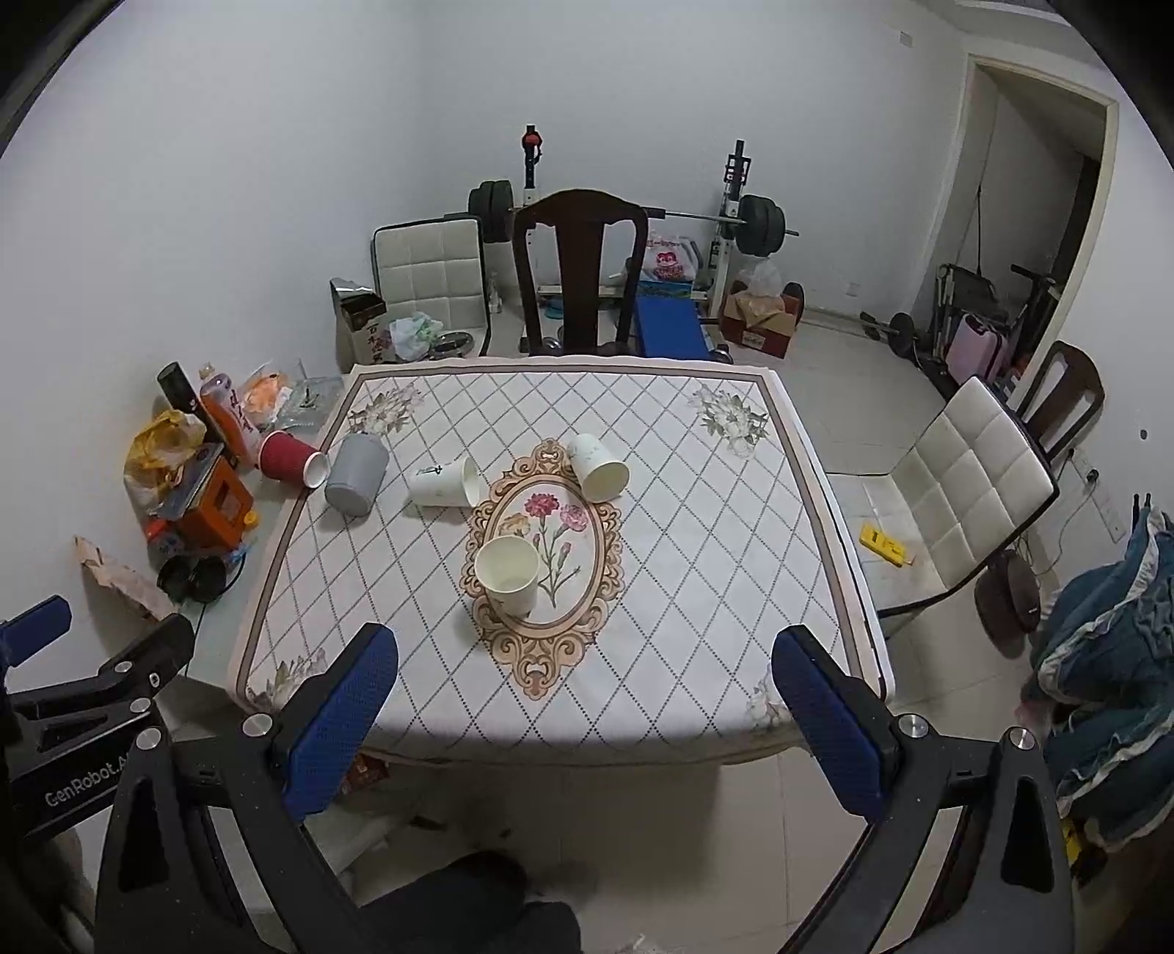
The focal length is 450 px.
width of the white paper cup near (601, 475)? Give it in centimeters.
6.3cm
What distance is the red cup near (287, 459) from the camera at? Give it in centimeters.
62.7cm
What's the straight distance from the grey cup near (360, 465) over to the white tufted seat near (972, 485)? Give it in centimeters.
129.5cm
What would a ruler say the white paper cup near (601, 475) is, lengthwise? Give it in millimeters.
103mm
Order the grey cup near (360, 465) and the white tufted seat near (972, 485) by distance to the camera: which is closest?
The grey cup
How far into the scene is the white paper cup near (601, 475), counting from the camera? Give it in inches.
24.6in
